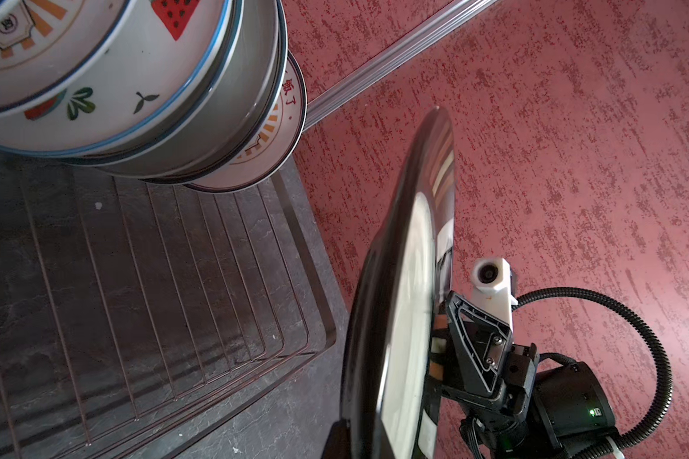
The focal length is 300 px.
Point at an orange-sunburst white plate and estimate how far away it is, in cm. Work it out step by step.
Location: (266, 152)
Opposite edges: (220, 192), (304, 85)
Span in the image = √((304 - 220)² + (192 - 85)²) = 136 px
True span ≈ 13.9 cm
Distance = focal length · true span / span in the image = 300 · 13.9 / 136 = 30.7 cm
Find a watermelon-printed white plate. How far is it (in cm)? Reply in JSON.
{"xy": [142, 80], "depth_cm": 18.6}
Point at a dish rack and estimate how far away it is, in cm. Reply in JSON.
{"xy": [133, 304], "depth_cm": 26.0}
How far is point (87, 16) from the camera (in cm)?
16.0
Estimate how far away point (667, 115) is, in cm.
53.8
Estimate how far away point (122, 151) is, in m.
0.189
